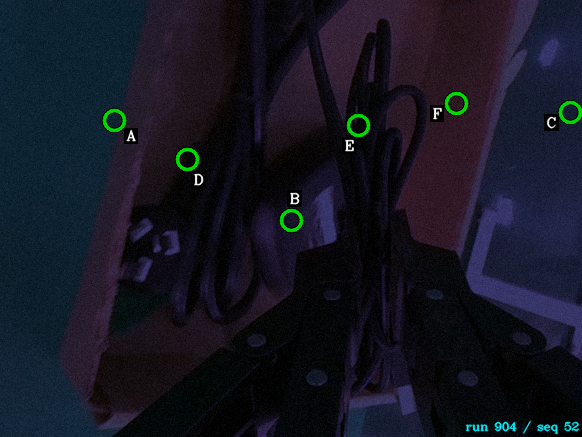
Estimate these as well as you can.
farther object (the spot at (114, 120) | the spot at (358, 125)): The spot at (114, 120).
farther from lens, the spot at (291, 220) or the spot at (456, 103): The spot at (456, 103).
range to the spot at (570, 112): 0.479 m.
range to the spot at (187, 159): 0.242 m.
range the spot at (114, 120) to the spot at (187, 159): 0.035 m.
